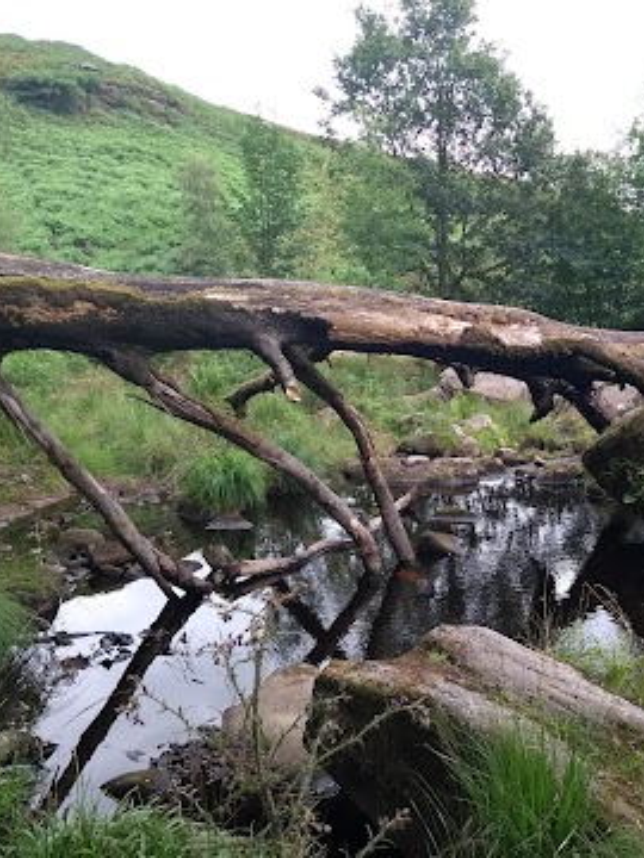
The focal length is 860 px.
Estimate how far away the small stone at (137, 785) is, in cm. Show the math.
Edge pixels: (105, 794), (172, 776)
Physical size ≈ 30.4 cm
Apparent size = √((172 - 105)² + (794 - 776)²) = 69 px
Distance from the camera = focal length · physical size / apparent size = 860 · 30.4 / 69 = 378.9 cm
